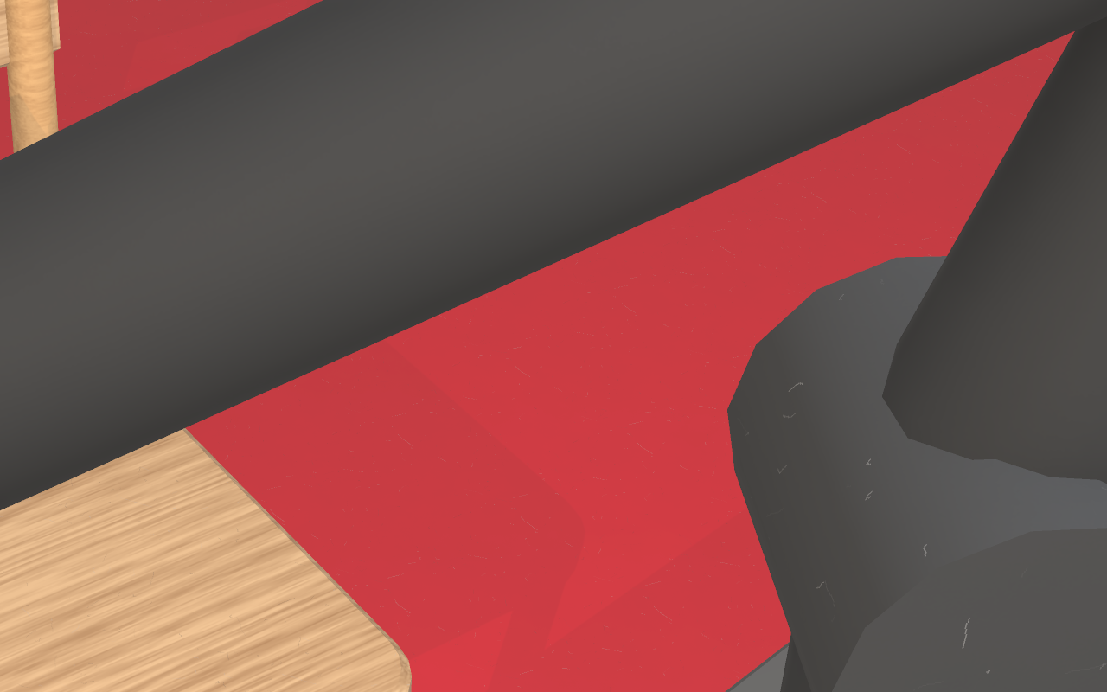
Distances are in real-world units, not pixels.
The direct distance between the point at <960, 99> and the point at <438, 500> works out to 1.00 m.
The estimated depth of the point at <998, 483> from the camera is 0.38 m.
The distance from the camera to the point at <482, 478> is 2.14 m.
